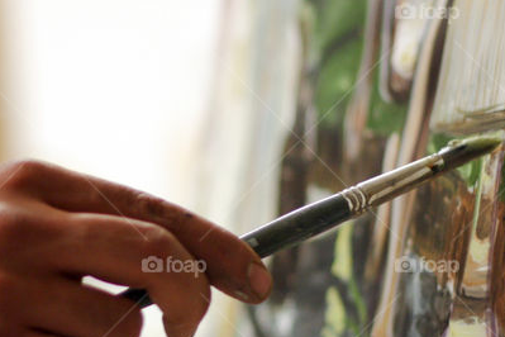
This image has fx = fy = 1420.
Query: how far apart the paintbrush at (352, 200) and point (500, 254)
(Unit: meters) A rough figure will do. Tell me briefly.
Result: Best guess: 0.07 meters.
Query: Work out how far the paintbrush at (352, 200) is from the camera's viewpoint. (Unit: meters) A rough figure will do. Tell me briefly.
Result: 0.60 meters or so.
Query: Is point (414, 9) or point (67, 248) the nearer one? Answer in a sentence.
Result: Pretty sure it's point (67, 248).
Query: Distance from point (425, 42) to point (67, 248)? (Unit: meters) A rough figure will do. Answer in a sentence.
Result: It comes to 0.22 meters.
